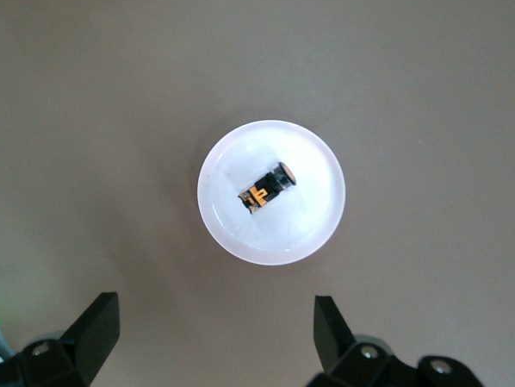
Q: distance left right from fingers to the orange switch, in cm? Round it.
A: Right: 4 cm
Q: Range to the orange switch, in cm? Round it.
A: 40 cm
